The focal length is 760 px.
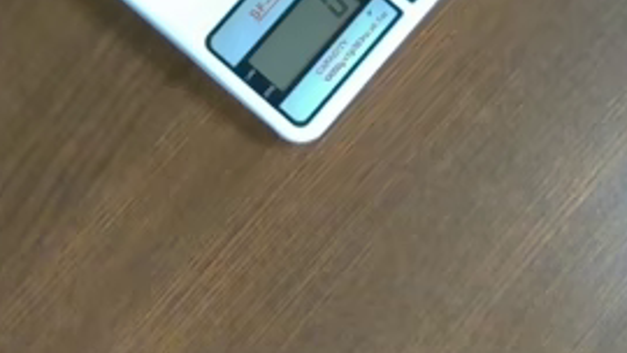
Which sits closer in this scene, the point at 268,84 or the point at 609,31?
the point at 268,84

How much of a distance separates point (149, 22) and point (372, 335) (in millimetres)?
162

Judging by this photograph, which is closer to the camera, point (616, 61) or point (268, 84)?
point (268, 84)

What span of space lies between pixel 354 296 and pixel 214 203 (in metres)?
0.072

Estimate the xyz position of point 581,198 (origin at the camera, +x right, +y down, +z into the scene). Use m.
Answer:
(0.117, 0.010, 0.332)

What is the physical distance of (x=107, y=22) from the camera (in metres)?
0.336

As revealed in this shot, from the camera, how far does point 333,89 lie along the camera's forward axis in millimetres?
319

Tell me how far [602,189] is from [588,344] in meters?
0.068

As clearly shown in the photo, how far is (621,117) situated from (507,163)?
0.056 metres

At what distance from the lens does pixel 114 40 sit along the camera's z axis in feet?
1.099

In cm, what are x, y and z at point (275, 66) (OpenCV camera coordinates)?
(-1.6, -4.6, 31.6)

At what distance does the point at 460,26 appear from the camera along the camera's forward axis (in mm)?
340

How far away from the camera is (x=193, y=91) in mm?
333

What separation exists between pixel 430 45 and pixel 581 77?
0.227 feet

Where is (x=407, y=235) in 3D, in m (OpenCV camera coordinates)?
(0.040, 0.025, 0.327)

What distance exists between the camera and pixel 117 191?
1.070 ft

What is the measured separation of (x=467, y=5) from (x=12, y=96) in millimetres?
207

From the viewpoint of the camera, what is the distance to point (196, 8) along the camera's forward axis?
314 mm

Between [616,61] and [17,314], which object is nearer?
[17,314]

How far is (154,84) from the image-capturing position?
1.092ft

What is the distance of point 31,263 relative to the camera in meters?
0.321
